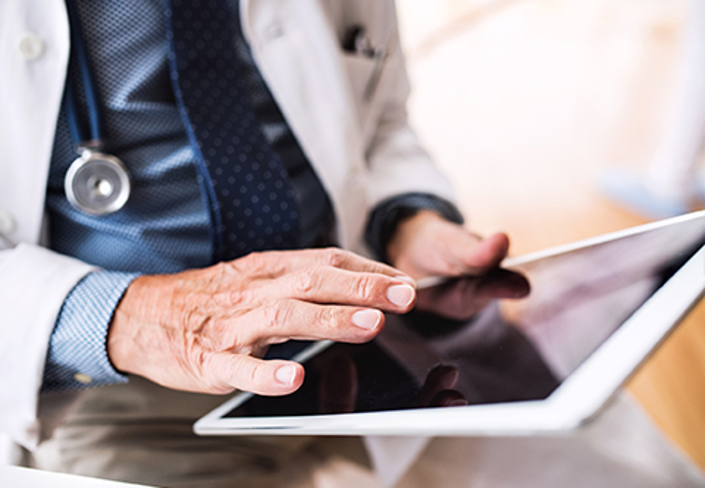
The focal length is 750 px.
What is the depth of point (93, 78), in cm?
51.3
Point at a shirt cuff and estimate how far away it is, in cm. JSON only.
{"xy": [85, 334], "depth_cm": 45.1}
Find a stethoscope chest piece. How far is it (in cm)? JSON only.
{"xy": [97, 184], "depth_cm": 50.8}
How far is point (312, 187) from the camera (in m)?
0.603
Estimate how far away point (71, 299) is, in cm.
45.9
